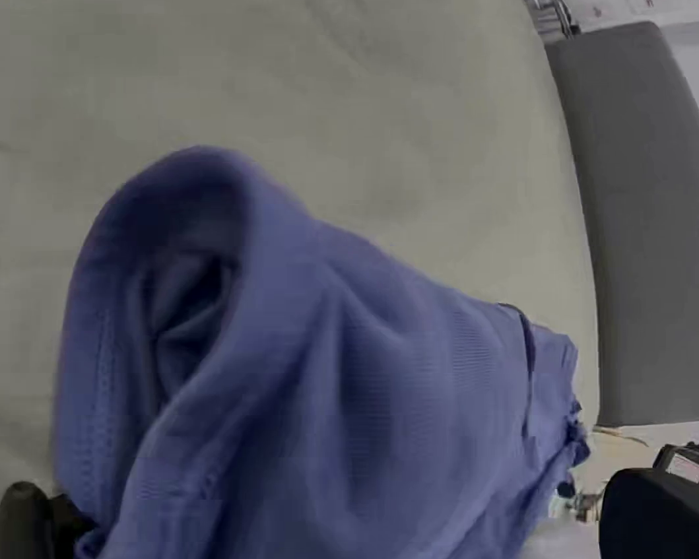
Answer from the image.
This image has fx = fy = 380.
The camera is separated from the surface at <599, 64> by 105.6 centimeters.
The camera is separated from the surface at <573, 187> by 93.4 centimeters.
The camera is separated from the surface at <556, 46> by 117.9 centimeters.
The camera is separated from the surface at <553, 54> by 118.8 centimeters.
